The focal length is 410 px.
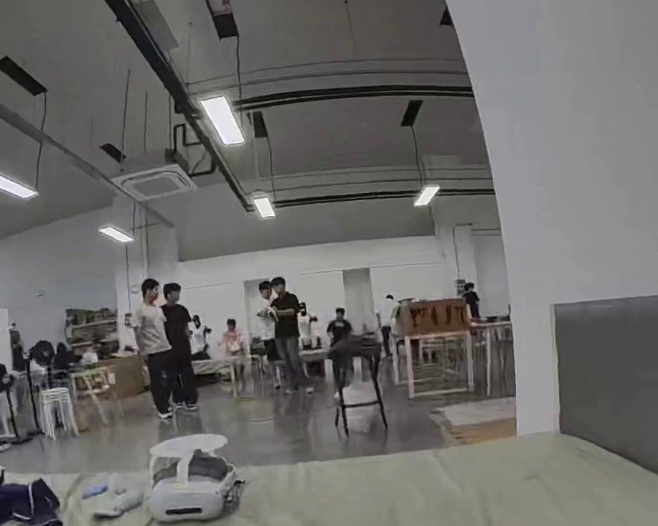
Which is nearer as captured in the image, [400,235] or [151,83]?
[151,83]

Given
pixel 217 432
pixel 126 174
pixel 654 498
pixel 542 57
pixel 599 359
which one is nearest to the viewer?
pixel 654 498

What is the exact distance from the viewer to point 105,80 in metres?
5.551

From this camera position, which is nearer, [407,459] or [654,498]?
[654,498]

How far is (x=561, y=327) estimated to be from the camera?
3.426 feet

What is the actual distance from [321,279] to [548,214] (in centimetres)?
633.5

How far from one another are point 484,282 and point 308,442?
18.068ft

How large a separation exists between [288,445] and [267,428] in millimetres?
621

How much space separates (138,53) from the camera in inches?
207.75

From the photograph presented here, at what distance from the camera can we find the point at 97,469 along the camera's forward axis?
2413 mm

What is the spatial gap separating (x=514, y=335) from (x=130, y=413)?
4.908m

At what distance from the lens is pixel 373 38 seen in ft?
18.757

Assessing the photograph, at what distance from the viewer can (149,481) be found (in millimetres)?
900

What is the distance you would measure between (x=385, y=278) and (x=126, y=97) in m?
5.501

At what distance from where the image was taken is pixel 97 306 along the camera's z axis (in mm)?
7245

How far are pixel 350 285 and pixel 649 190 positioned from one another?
677.5cm

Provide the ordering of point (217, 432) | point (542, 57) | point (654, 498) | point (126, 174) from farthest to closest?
point (126, 174)
point (217, 432)
point (542, 57)
point (654, 498)

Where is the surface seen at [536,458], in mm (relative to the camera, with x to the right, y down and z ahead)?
(513, 447, 824)

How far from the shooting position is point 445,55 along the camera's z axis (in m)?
6.097

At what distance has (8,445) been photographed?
306.7 centimetres

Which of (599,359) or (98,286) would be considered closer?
(599,359)

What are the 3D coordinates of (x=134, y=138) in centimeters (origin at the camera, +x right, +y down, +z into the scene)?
(-352.4, -248.6, 696.0)

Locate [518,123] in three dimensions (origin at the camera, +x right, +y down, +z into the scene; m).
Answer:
(0.675, -0.541, 1.363)
